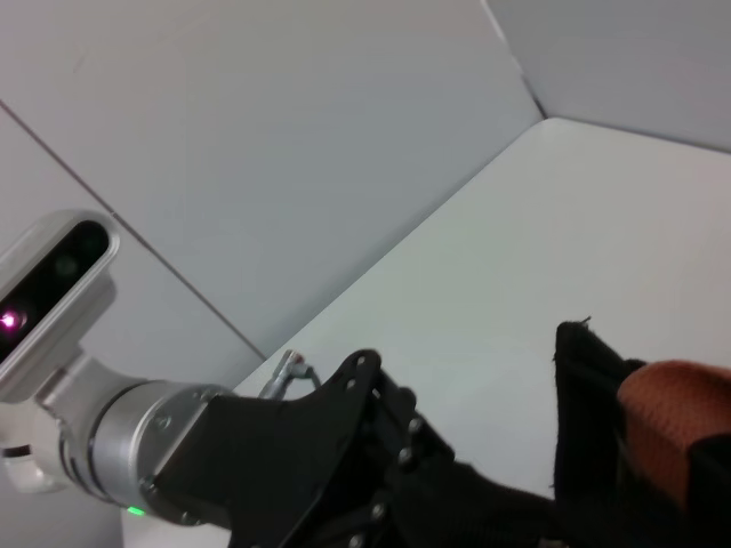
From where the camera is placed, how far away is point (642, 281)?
50.8 cm

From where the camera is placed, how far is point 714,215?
1.700 feet

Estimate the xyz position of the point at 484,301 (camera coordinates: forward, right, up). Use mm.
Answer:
(592, 96, -23)

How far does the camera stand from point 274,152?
68.9 centimetres

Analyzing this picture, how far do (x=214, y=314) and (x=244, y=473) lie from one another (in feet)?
1.675

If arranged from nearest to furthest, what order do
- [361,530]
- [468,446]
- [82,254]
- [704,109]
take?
[361,530]
[82,254]
[468,446]
[704,109]

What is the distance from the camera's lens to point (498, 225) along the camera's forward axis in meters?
0.664

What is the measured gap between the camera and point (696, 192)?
54.7 centimetres

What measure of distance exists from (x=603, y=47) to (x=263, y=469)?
1.726 ft

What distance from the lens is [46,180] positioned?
0.618 metres

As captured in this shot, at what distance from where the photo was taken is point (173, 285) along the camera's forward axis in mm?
696

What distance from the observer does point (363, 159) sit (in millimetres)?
729

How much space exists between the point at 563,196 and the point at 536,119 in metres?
0.187

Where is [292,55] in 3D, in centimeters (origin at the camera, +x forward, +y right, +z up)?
(66.2, -7.6, 21.0)

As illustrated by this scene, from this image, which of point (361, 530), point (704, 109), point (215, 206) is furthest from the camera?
point (215, 206)

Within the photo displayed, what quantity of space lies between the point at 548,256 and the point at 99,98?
413 mm

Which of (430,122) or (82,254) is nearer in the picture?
(82,254)

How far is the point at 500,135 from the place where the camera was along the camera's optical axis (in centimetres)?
78.3

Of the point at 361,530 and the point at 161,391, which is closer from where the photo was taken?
the point at 361,530

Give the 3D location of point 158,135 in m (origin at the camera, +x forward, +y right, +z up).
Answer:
(0.640, -0.198, 0.129)

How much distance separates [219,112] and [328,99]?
0.108 metres

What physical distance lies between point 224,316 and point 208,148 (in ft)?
0.582

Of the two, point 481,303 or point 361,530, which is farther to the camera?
point 481,303
